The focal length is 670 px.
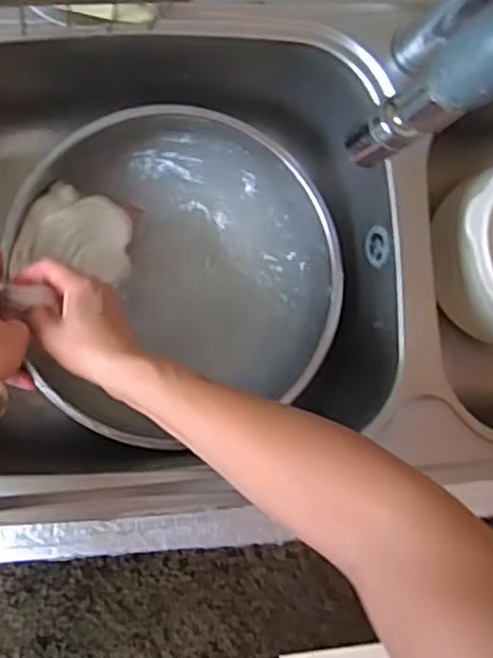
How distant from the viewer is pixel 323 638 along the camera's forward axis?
1.759ft

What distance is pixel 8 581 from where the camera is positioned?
1.552 feet

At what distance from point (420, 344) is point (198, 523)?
0.756 feet

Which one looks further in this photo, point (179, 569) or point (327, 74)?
point (327, 74)

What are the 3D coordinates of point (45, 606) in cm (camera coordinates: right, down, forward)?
(-14.9, 20.6, 47.9)

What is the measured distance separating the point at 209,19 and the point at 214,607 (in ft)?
1.486

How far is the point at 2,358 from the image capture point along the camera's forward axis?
1.512 ft

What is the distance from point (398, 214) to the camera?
579 millimetres

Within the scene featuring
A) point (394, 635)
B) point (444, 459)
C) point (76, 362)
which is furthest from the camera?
point (444, 459)

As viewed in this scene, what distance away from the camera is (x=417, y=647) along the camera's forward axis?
1.052ft

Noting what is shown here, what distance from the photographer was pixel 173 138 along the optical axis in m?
0.638

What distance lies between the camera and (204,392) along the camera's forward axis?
439 mm

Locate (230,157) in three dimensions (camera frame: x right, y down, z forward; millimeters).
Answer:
(-18, -163, 642)

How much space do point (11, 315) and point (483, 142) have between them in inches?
22.70

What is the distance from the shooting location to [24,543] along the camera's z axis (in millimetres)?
477

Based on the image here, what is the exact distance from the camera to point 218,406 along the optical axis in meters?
0.432

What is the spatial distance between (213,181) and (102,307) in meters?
0.220

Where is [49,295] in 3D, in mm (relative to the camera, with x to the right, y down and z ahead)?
(-165, -28, 539)

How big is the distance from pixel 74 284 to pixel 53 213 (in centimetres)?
11.8

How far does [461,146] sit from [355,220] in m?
0.238

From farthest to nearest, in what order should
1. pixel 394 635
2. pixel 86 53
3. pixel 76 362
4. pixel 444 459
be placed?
pixel 86 53 → pixel 444 459 → pixel 76 362 → pixel 394 635

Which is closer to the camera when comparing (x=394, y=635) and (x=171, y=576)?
(x=394, y=635)

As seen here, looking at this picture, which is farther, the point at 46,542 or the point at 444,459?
the point at 444,459
